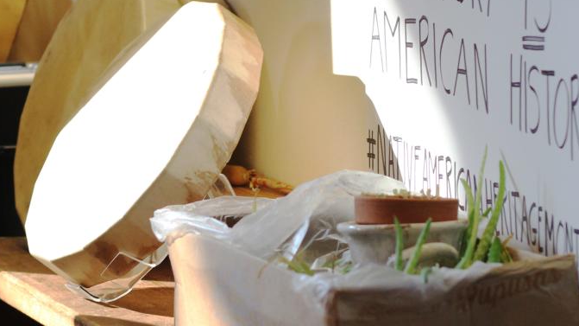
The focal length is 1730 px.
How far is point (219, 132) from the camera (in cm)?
243.7
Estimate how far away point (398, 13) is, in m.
2.452
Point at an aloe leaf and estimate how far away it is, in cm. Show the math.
Location: (475, 219)
Edges: (465, 267), (487, 146)
Span in the image = sqrt((487 - 465)**2 + (267 - 146)**2) = 123 px
True span ~ 14.0 cm
Distance from the camera = focal length * true span / span in the image = 1730 * 14.0 / 123 = 196.9 cm
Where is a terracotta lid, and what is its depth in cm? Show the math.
Location: (404, 209)
Edges: (355, 209), (458, 208)
Span in the image = sqrt((458 - 355)**2 + (209 - 208)**2) = 103 px
True span ~ 12.2 cm
Distance from the camera = focal length * true span / span in the image = 1730 * 12.2 / 103 = 204.9 cm
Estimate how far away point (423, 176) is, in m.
2.399
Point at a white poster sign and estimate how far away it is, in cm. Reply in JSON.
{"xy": [485, 14], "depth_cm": 225.0}
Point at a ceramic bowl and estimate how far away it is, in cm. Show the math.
Location: (386, 238)
Edges: (349, 243), (467, 226)
Span in the image = sqrt((467 - 349)**2 + (243 - 226)**2) = 119 px
True span ~ 13.8 cm
Distance from the camera = focal length * true span / span in the image = 1730 * 13.8 / 119 = 200.6 cm
